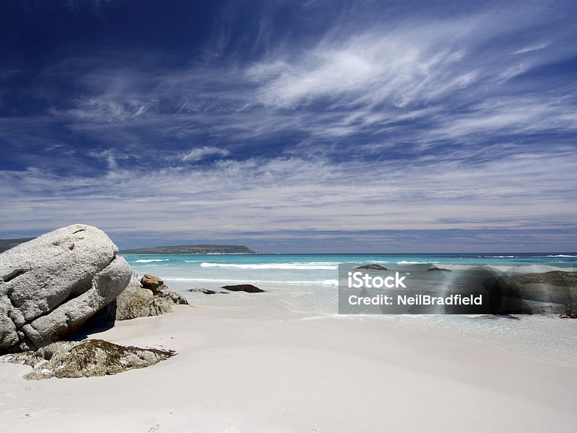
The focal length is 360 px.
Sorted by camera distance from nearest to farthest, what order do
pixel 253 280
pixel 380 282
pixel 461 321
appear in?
pixel 461 321, pixel 380 282, pixel 253 280

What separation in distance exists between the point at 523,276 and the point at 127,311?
12423 mm

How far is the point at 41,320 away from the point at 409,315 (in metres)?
9.11

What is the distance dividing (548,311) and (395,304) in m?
4.27

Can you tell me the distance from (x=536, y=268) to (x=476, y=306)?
928cm

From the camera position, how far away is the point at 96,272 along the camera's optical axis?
6216 mm

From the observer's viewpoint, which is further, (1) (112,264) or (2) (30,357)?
(1) (112,264)

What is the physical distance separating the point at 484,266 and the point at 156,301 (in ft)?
52.2

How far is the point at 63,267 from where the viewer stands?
5841 millimetres

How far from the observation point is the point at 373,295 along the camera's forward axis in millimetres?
12983

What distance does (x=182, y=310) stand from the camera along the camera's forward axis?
35.4ft

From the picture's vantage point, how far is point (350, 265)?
31.1 m

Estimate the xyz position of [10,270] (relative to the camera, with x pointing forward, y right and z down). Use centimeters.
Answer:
(558, -447, 86)

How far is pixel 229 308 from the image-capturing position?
38.6ft

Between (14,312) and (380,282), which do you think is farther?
(380,282)

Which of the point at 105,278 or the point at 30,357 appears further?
the point at 105,278

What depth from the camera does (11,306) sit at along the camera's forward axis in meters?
5.56

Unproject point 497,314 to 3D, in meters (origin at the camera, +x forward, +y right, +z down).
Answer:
(10.56, 5.99, 2.81)

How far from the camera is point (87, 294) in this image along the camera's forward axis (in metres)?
6.18

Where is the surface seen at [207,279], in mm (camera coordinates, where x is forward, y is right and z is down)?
(24810, -5665, 4375)

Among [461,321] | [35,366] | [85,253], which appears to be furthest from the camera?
[461,321]

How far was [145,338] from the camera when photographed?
665 cm

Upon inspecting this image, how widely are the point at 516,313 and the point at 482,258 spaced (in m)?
75.4
